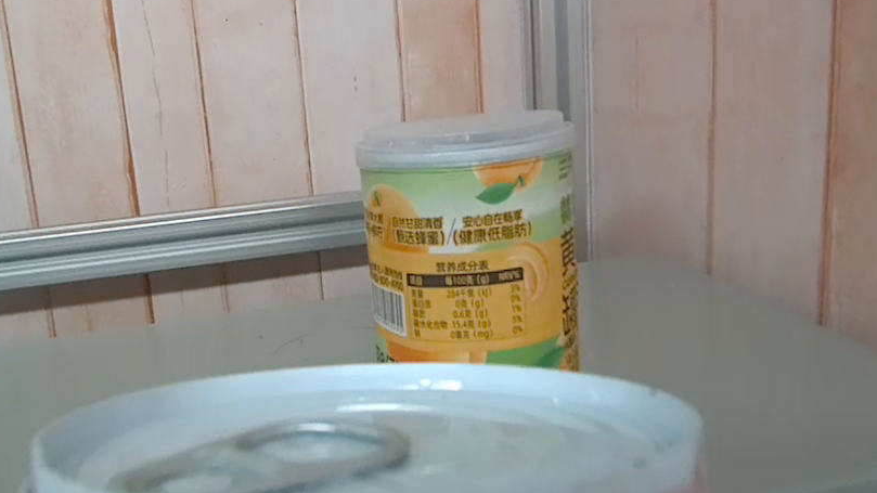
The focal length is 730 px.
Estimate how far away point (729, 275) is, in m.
0.36
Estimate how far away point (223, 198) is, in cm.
49.6
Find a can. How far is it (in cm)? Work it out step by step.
Position in the image: (467, 183)
Edge pixels: (367, 245), (574, 239)
Span in pixels = √((574 − 367)² + (245 − 239)²) = 207 px
Actual span ≈ 6.8 cm
Depth = focal length × actual span ÷ span in pixels = 730 × 6.8 ÷ 207 = 24.0 cm
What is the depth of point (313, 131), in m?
0.50
